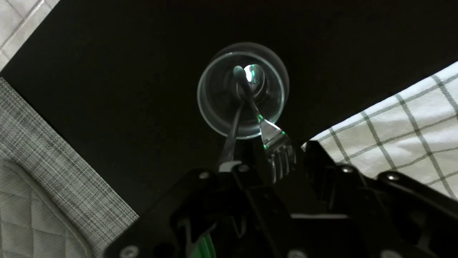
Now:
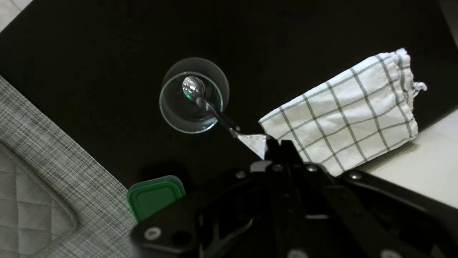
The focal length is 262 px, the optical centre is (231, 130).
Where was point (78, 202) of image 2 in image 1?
[94, 234]
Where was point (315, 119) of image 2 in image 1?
[381, 145]
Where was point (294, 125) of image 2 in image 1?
[350, 153]
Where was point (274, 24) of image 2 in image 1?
[322, 22]
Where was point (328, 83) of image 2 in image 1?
[399, 96]
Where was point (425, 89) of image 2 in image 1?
out of view
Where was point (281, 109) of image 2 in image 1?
[332, 131]
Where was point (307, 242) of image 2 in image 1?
on the gripper
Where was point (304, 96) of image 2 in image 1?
[364, 114]
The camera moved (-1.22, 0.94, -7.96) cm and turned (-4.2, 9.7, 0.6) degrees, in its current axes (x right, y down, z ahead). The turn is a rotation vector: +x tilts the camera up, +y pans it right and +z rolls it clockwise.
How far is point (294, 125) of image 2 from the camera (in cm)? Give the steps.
In image 1: (350, 153)
Lens distortion: small
Corrected for the turn = (350, 153) rotated by (4.2, -9.7, -0.6) degrees = (300, 132)
Parallax in y = 132 - 125 = 7 px, too small to triangulate
Depth by eye: about 41.1 cm
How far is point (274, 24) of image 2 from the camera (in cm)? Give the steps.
In image 1: (322, 22)
Lens distortion: small
Corrected for the turn = (322, 22) rotated by (4.2, -9.7, -0.6) degrees = (276, 3)
Parallax in y = 3 - 24 = -21 px
Pixels from centre = 3 - 130 = -127 px
Depth = (focal length * move down - pixels from centre * move ahead) / parallax = (262 * 0.94 - (-127) * (-7.96)) / (-21) = (246.28 - 1010.92) / (-21) = -764.64 / (-21) = 36.4 cm
